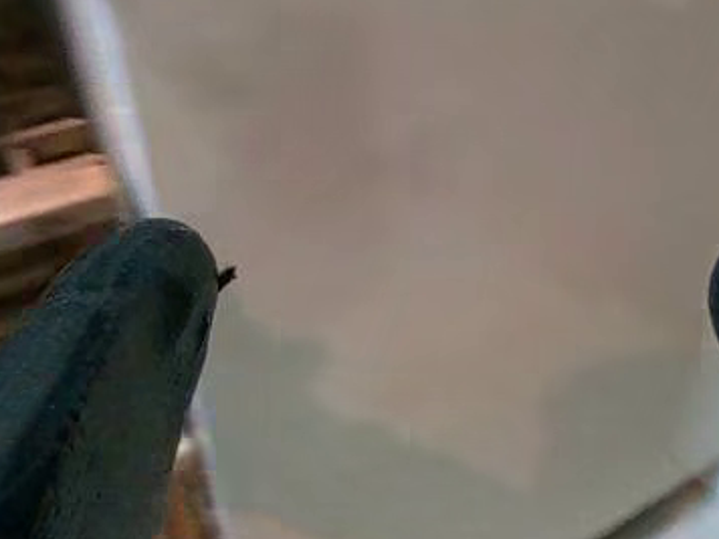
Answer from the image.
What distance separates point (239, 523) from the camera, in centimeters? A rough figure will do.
Around 53 cm.

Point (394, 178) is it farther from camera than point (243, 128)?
Yes.

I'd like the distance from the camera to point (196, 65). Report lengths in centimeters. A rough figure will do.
Around 31 cm.

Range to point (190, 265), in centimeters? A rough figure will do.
Around 9 cm.

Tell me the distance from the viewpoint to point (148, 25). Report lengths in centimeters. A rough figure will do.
Around 29 cm.

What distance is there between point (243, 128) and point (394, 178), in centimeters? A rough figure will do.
Around 9 cm.

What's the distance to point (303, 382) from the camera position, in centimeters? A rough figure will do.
Around 47 cm.

